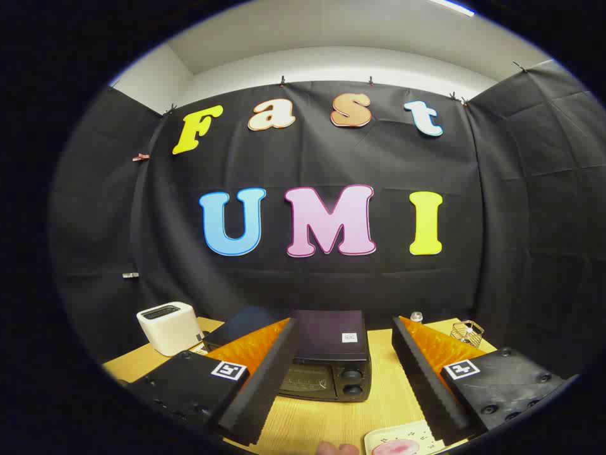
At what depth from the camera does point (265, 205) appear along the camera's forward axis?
83.6 cm

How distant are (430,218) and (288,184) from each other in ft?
2.030

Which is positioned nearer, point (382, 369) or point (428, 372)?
point (428, 372)

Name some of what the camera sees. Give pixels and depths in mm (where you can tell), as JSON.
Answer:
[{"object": "black toaster oven", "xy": [330, 366], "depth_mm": 260}, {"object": "counter", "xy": [315, 430]}, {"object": "pale plate", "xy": [406, 436]}]

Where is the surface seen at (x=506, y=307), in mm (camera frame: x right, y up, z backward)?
(893, -419, -512)

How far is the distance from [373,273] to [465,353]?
2.436 feet

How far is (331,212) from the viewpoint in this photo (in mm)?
800

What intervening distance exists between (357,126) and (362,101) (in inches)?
8.10

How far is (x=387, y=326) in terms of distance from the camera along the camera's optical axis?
0.738 meters

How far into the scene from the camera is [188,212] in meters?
0.878

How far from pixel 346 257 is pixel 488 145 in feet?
3.236

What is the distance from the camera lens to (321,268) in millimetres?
789

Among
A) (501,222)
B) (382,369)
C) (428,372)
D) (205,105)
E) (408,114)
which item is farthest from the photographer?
(205,105)

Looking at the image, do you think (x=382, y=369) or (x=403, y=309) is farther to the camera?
(x=403, y=309)

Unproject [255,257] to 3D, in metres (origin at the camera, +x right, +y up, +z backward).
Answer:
(-0.198, -0.137, -0.824)

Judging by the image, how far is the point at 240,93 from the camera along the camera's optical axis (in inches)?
35.93

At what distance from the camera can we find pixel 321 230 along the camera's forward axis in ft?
2.620

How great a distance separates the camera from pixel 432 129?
0.771 meters
